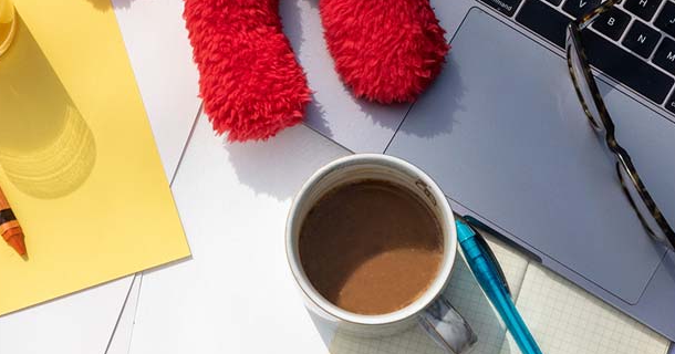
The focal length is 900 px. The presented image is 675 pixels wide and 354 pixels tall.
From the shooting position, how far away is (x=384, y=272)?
0.63 metres

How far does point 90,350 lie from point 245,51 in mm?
252

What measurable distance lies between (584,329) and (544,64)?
198 millimetres

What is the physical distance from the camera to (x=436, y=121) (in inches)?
26.1

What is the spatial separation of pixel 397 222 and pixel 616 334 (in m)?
0.19

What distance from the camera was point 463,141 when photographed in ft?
2.18

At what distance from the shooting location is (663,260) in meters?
0.67

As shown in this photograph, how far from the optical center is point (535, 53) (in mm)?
669

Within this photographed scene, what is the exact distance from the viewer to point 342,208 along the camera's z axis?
630mm

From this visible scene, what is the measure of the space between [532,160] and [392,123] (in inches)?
4.2

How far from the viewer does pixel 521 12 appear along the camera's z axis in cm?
67

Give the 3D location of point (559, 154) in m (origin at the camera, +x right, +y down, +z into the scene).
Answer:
(0.16, -0.02, 0.67)

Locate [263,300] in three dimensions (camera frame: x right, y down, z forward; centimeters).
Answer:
(-6, 9, 68)

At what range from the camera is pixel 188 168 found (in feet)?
2.24

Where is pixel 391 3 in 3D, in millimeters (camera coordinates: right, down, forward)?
(37, -121, 623)

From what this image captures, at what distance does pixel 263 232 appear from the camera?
0.69m

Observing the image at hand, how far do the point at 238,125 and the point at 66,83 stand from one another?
0.50 feet
